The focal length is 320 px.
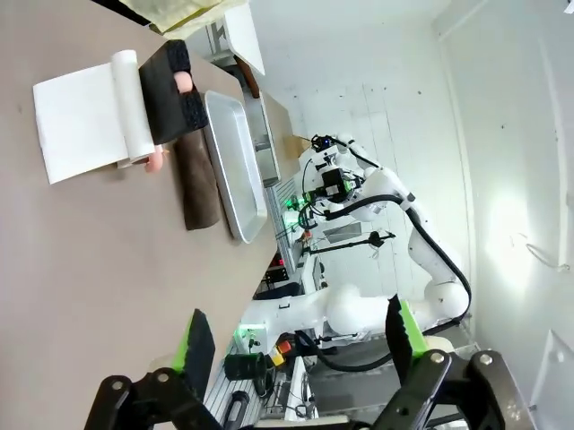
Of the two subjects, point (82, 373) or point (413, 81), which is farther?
point (413, 81)

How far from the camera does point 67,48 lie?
0.867ft

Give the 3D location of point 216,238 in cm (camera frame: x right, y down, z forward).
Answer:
(-15.5, 1.4, 63.8)

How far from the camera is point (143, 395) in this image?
0.295ft

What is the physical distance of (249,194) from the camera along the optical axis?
918mm

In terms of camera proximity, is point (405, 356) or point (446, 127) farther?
point (446, 127)

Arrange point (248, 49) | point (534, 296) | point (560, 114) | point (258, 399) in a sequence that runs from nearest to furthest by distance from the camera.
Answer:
point (258, 399) → point (248, 49) → point (560, 114) → point (534, 296)

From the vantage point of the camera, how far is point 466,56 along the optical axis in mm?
2772

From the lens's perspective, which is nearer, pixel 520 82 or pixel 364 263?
pixel 520 82

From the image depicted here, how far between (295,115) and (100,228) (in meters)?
3.789

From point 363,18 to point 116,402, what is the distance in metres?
4.091

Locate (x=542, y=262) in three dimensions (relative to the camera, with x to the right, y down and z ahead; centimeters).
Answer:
(210.3, 26.6, 216.6)

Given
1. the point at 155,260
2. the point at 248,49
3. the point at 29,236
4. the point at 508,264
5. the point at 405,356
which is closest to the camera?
the point at 405,356

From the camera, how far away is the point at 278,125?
245.7 centimetres

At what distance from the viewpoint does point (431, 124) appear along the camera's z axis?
11.844ft

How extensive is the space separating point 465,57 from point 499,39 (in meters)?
0.799

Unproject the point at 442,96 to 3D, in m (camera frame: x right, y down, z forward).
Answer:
(1.851, -1.680, 3.491)

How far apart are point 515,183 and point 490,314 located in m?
1.797

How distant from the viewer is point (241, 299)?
709 mm

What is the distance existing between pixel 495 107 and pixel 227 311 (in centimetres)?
310.5

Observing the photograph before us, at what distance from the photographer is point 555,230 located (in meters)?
1.918

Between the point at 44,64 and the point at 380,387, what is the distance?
4270mm

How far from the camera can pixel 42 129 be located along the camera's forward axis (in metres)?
0.232
